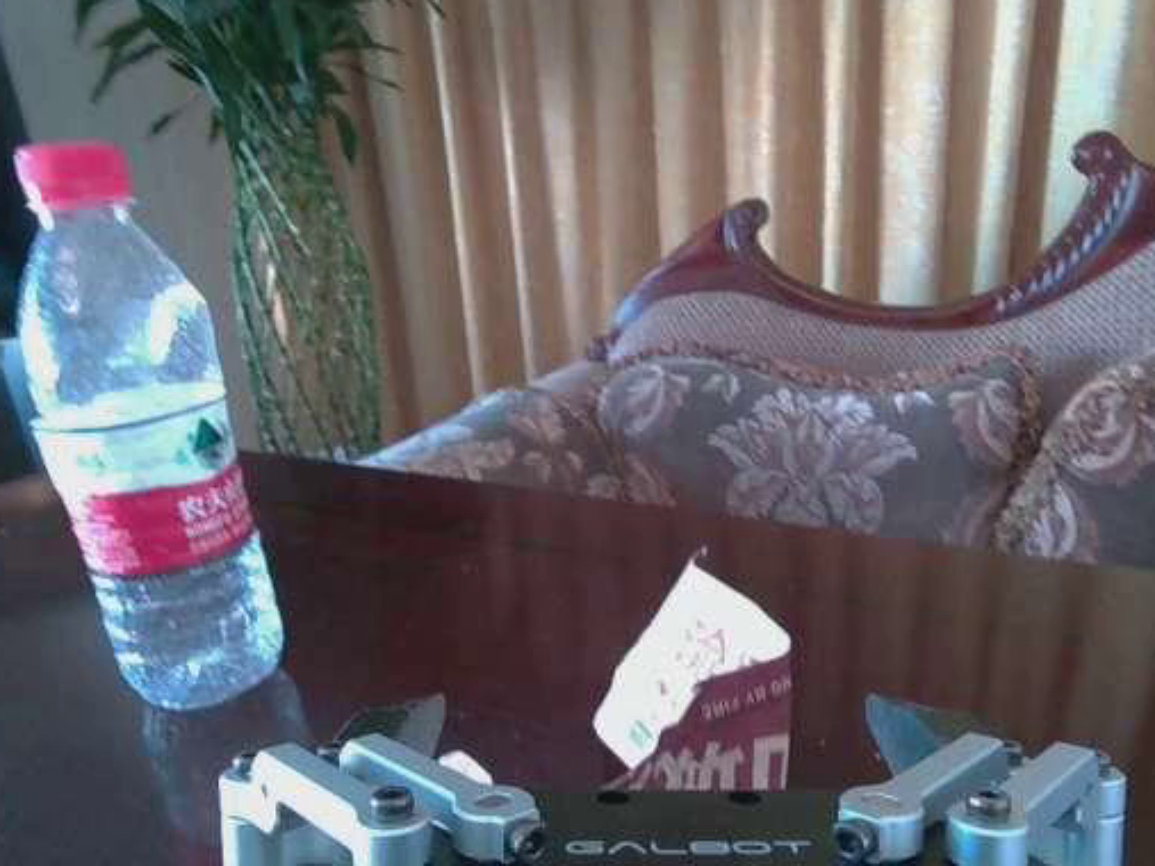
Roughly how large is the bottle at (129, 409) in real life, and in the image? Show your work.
Actual span ~ 20.6 cm
Edges: (68, 144), (198, 705)
Span in pixels = sqrt((198 - 68)**2 + (705 - 144)**2) = 576 px
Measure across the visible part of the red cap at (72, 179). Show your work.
Actual span ~ 1.9 cm
Edges: (71, 144), (74, 206)
Span in pixels = sqrt((74 - 71)**2 + (206 - 144)**2) = 62 px
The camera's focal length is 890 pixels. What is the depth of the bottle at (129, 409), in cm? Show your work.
Depth = focal length * actual span / span in pixels = 890 * 20.6 / 576 = 31.8 cm
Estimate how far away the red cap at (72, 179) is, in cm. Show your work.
Depth = focal length * actual span / span in pixels = 890 * 1.9 / 62 = 27.3 cm
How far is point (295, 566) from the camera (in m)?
0.47
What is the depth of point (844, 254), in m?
2.07
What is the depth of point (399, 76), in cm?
240.8
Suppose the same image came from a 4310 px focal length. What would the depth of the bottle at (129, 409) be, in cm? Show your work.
Depth = focal length * actual span / span in pixels = 4310 * 20.6 / 576 = 154.1 cm
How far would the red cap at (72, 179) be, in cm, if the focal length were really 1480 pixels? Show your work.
Depth = focal length * actual span / span in pixels = 1480 * 1.9 / 62 = 45.4 cm
